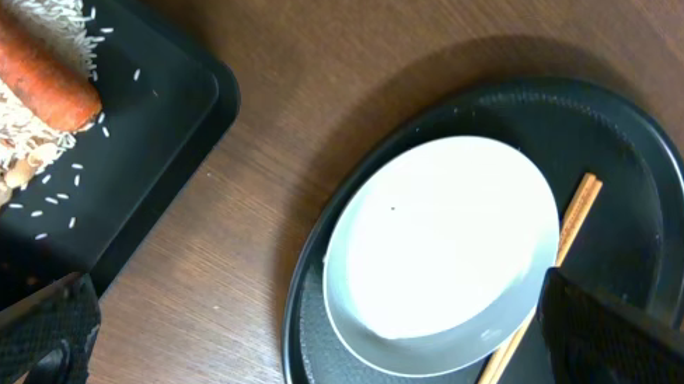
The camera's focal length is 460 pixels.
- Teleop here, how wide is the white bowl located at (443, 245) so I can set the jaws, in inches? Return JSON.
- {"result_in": 7.5}
